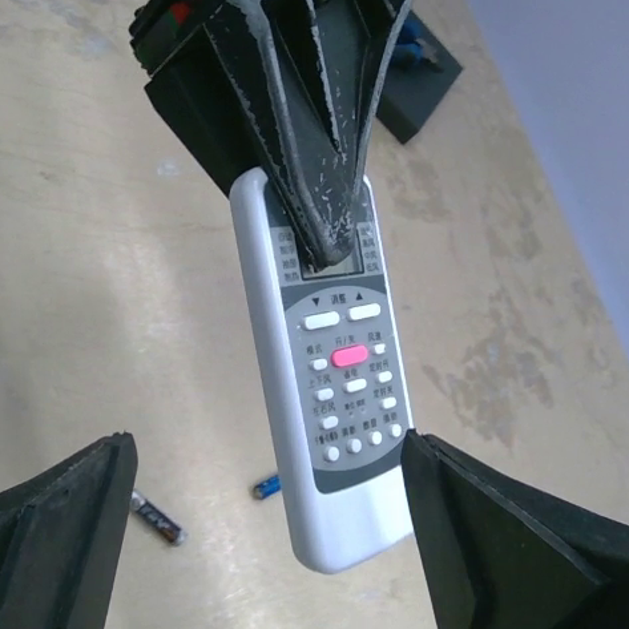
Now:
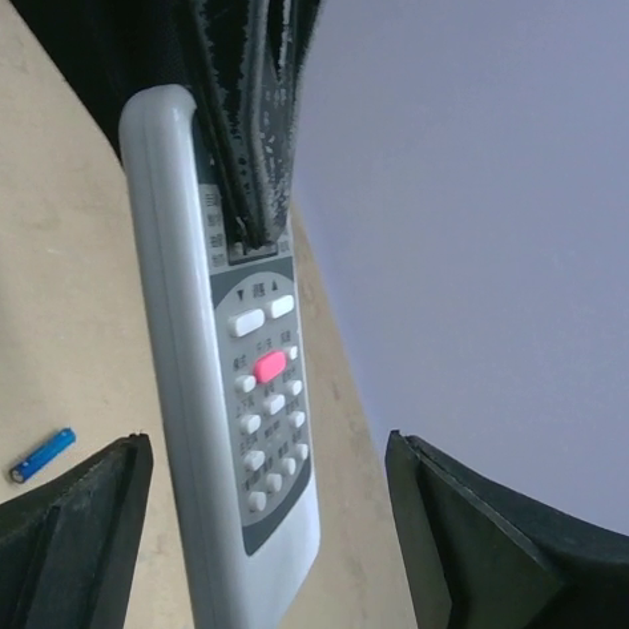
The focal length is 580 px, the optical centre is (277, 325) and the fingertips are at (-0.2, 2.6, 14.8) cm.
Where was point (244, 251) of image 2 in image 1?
[315, 270]
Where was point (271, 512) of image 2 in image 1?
[355, 468]
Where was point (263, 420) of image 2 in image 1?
[339, 394]
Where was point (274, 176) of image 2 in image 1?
[331, 215]
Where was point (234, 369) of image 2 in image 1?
[308, 353]
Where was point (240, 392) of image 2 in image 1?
[313, 370]
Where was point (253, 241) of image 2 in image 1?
[319, 262]
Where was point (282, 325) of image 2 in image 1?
[370, 326]
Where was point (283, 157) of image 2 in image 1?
[345, 201]
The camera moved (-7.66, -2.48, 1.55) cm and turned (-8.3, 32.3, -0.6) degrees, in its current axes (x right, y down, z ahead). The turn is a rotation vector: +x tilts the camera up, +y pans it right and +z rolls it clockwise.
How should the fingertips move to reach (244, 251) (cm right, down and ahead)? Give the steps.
In image 1: (315, 270)
Lens distortion: small
Corrected for the turn = (315, 270) rotated by (8.3, -32.3, 0.6) degrees = (-42, 166)
Parallax in x = -42 - 244 = -286 px
Pixels from centre = -42 - 277 = -319 px
Depth = (focal length · move right - pixels from centre · move ahead) / parallax = (580 · (-7.66) - (-319) · 1.55) / (-286) = (-4442.8 - (-494.45)) / (-286) = -3948.35 / (-286) = 13.8 cm
Right of the camera = (x - centre x) · depth / focal length = (244 - 277) · 13.8 / 580 = -0.8 cm
Down from the camera = (y - centre y) · depth / focal length = (251 - 325) · 13.8 / 580 = -1.8 cm
From the fingertips = (right, down, depth) - fingertips = (-0.8, -1.8, 13.8) - (-0.2, 2.6, 14.8) = (-0.6, -4.4, -1.0) cm
Would closing now pinch that exact spot? no
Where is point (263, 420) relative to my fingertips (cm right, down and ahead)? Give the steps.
In image 1: (339, 394)
Lens distortion: small
Corrected for the turn = (339, 394) rotated by (8.3, -32.3, 0.6) degrees = (-9, 309)
Parallax in x = -9 - 263 = -272 px
Pixels from centre = -9 - 277 = -286 px
Depth = (focal length · move right - pixels from centre · move ahead) / parallax = (580 · (-7.66) - (-286) · 1.55) / (-272) = (-4442.8 - (-443.3)) / (-272) = -3999.5 / (-272) = 14.7 cm
Right of the camera = (x - centre x) · depth / focal length = (263 - 277) · 14.7 / 580 = -0.4 cm
Down from the camera = (y - centre y) · depth / focal length = (420 - 325) · 14.7 / 580 = 2.4 cm
From the fingertips = (right, down, depth) - fingertips = (-0.4, 2.4, 14.7) - (-0.2, 2.6, 14.8) = (-0.2, -0.2, -0.1) cm
Would closing now pinch that exact spot? yes
